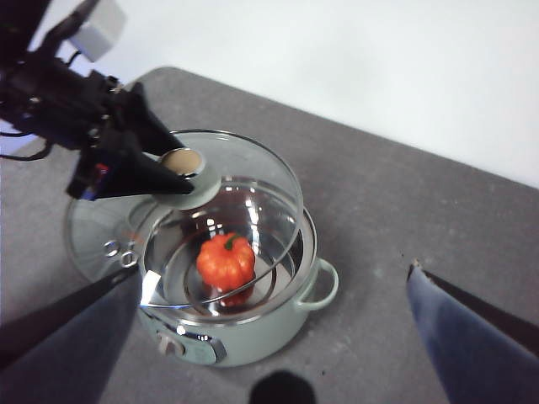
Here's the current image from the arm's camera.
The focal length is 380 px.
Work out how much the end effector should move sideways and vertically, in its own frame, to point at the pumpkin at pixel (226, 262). left by 0.066 meters, down by 0.187 meters
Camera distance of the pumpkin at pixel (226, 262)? 0.505 meters
